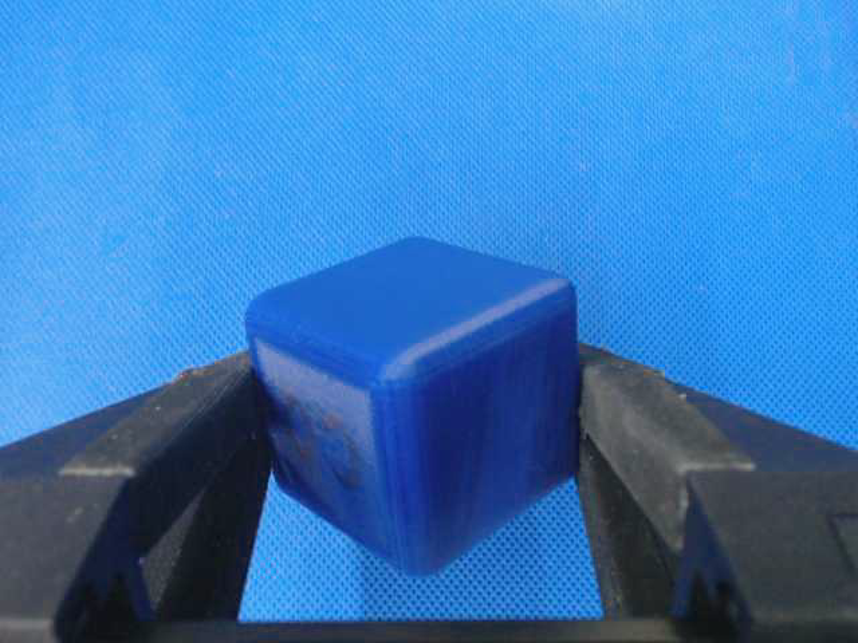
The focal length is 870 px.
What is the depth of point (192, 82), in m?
0.207
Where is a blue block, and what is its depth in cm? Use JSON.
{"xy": [416, 362], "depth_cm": 11.2}
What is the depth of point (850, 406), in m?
0.193
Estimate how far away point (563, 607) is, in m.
0.181
